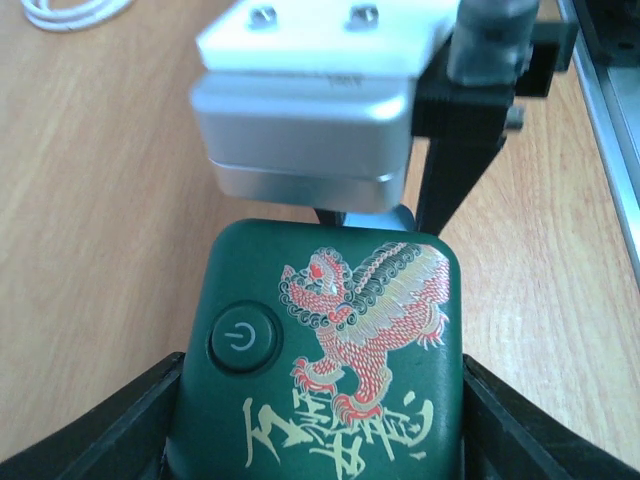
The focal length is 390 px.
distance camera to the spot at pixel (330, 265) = 8.4 cm.
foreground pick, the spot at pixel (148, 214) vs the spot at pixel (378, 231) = The spot at pixel (378, 231).
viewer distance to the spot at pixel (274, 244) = 8.8 cm.
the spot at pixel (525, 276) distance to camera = 21.8 cm.
